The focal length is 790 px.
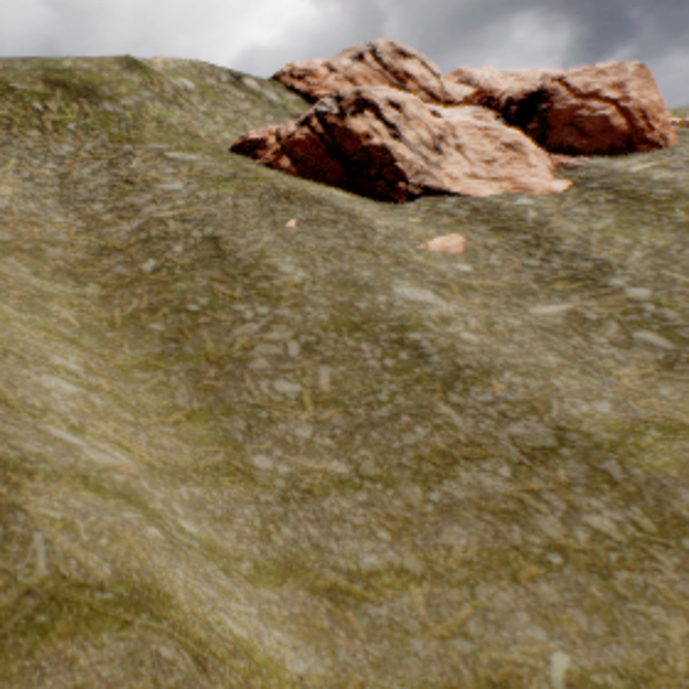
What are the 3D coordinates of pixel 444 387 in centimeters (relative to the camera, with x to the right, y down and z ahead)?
(285, 118, 2475)

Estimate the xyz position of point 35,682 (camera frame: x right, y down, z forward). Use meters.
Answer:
(-4.88, 5.26, 12.30)

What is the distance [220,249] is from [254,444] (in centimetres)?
1272

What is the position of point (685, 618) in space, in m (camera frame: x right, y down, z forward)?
(6.97, 5.64, 18.48)

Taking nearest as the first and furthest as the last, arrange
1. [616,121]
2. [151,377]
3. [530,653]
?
[530,653] → [151,377] → [616,121]

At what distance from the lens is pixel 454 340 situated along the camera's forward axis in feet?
88.3

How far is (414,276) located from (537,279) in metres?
5.13

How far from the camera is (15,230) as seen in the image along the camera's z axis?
3303 cm

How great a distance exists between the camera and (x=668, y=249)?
34.5 metres

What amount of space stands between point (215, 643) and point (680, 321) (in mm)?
21739

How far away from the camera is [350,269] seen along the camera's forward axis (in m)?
31.4

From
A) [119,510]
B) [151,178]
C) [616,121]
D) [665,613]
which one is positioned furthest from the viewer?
[616,121]

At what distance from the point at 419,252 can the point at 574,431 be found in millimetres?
13362

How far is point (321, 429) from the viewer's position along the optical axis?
23.0m

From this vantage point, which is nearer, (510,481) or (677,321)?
(510,481)

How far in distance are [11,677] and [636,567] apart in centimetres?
1376

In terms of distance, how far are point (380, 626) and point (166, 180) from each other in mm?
29289

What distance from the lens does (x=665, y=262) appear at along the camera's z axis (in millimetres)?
33430

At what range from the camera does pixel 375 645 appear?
16.6 m

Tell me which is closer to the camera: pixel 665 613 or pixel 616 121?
pixel 665 613

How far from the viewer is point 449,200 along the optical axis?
41361 millimetres

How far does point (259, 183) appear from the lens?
39872 mm

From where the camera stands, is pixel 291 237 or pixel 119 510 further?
pixel 291 237
